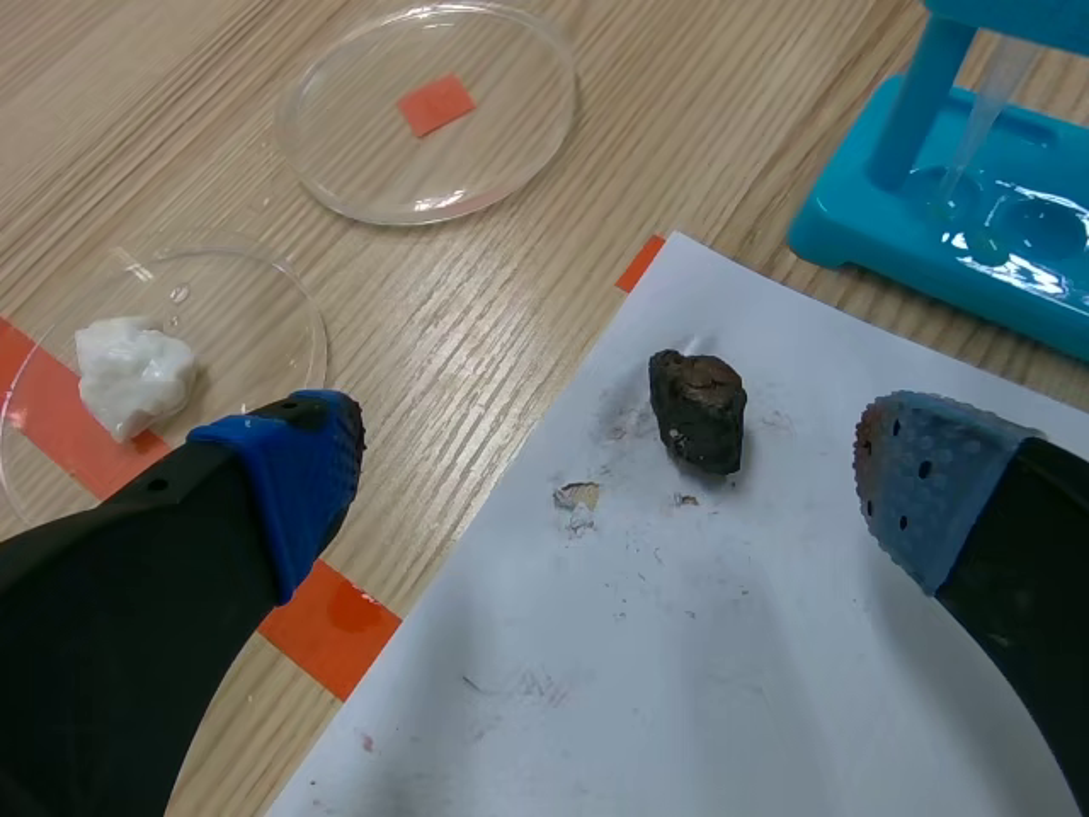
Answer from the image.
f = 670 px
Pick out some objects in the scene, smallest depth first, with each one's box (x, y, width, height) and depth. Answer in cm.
- clear plastic pipette: [938, 37, 100, 171]; 12.4 cm
- dark brown rock: [648, 351, 99, 124]; 13.3 cm
- white paper sheet: [269, 235, 820, 582]; 13.6 cm
- orange tape strip: [259, 560, 141, 141]; 14.4 cm
- white cotton ball: [75, 317, 121, 126]; 16.4 cm
- orange tape strip: [614, 235, 51, 58]; 17.3 cm
- orange tape strip: [0, 318, 170, 181]; 17.8 cm
- clear petri dish: [0, 233, 327, 295]; 18.0 cm
- clear petri dish: [277, 2, 300, 223]; 20.9 cm

